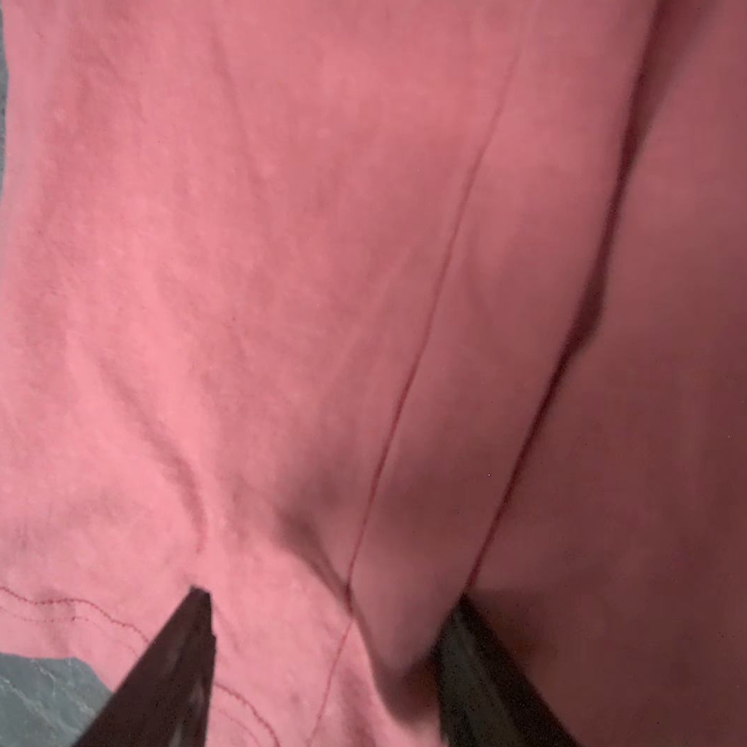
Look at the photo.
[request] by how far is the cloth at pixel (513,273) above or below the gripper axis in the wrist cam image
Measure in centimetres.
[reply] Up by 6.3 cm
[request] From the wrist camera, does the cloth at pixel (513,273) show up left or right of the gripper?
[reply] Right
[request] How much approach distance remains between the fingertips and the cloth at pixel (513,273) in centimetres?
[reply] Around 1.0 cm
